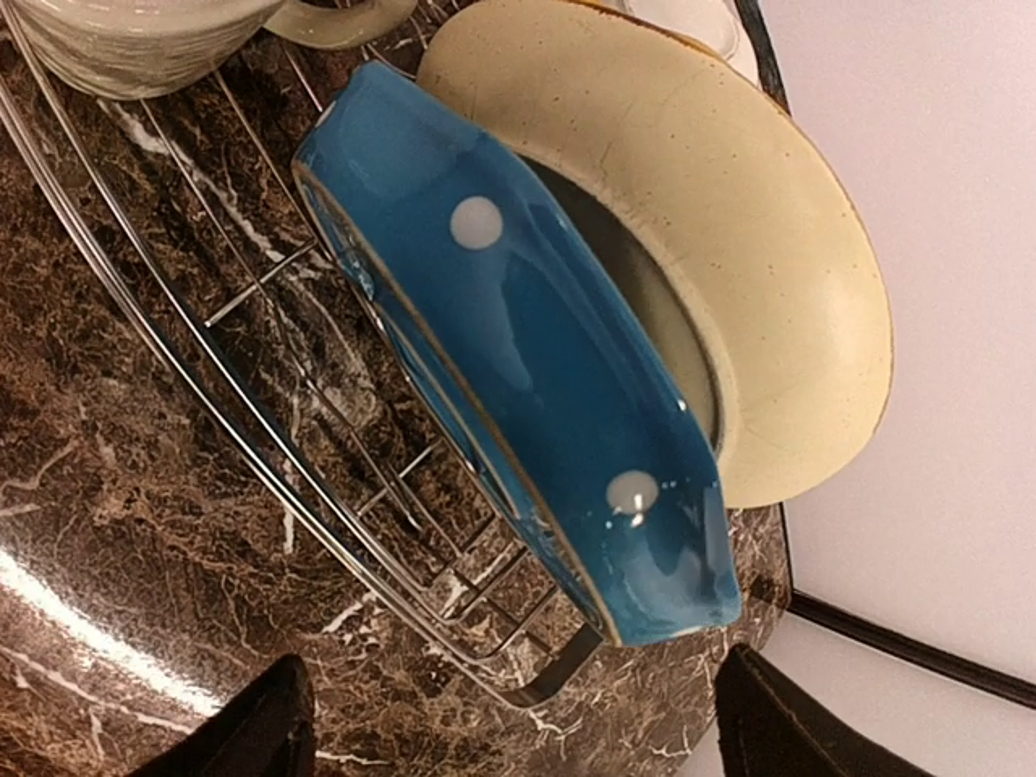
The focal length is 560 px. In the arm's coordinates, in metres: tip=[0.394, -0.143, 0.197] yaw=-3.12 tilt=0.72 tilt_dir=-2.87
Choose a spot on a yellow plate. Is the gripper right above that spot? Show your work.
Yellow plate: pixel (753, 284)
Going straight down, the gripper lands at: (248, 440)
Error right in the picture ≈ 0.061 m
Error up in the picture ≈ 0.070 m
Picture right, in the arm's axes = (cos(yaw), sin(yaw)) = (cos(-3.12), sin(-3.12)) = (-1.000, -0.022)
Picture up, in the arm's axes = (-sin(yaw), cos(yaw)) = (0.022, -1.000)
Move = error right · picture right + error up · picture up = 0.061 · (-1.000, -0.022) + 0.070 · (0.022, -1.000) = (-0.059, -0.071) m
New position = tip + move = (0.394, -0.143) + (-0.059, -0.071) = (0.335, -0.214) m
Distance to move = √((-0.059)² + (-0.071)²) = 0.092 m
Lined up (within 0.02 m)? 0.092 ≥ 0.02, so no
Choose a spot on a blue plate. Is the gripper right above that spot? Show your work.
Blue plate: pixel (520, 343)
Going straight down, the gripper lands at: (248, 440)
Error right in the picture ≈ 0.002 m
Error up in the picture ≈ 0.062 m
Picture right, in the arm's axes = (cos(yaw), sin(yaw)) = (cos(-3.12), sin(-3.12)) = (-1.000, -0.022)
Picture up, in the arm's axes = (-sin(yaw), cos(yaw)) = (0.022, -1.000)
Move = error right · picture right + error up · picture up = 0.002 · (-1.000, -0.022) + 0.062 · (0.022, -1.000) = (-0.001, -0.062) m
New position = tip + move = (0.394, -0.143) + (-0.001, -0.062) = (0.393, -0.205) m
Distance to move = √((-0.001)² + (-0.062)²) = 0.062 m
Lined up (within 0.02 m)? 0.062 ≥ 0.02, so no
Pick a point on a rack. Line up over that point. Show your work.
Rack: pixel (170, 193)
Going straight down, the gripper lands at: (248, 440)
Error right in the picture ≈ -0.025 m
Error up in the picture ≈ 0.110 m
Picture right, in the arm's axes = (cos(yaw), sin(yaw)) = (cos(-3.12), sin(-3.12)) = (-1.000, -0.022)
Picture up, in the arm's axes = (-sin(yaw), cos(yaw)) = (0.022, -1.000)
Move = error right · picture right + error up · picture up = -0.025 · (-1.000, -0.022) + 0.110 · (0.022, -1.000) = (0.027, -0.109) m
New position = tip + move = (0.394, -0.143) + (0.027, -0.109) = (0.421, -0.252) m
Distance to move = √(0.027² + (-0.109)²) = 0.112 m
Lined up to begin with (within 0.02 m)? 0.112 ≥ 0.02, so no
